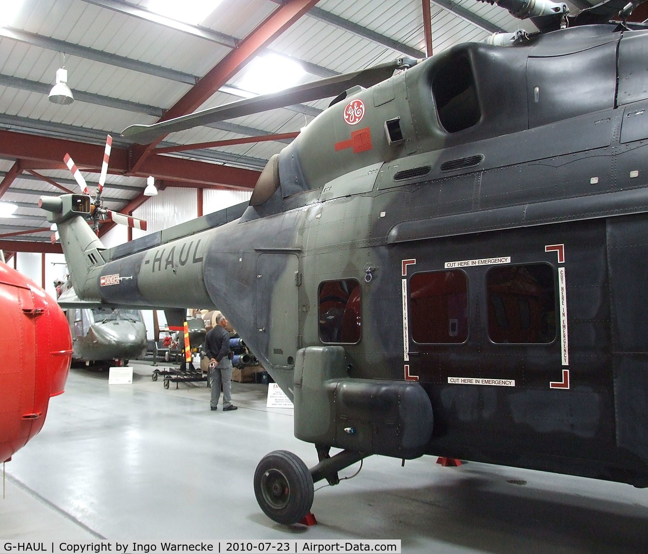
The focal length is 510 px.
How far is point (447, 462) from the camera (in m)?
5.37
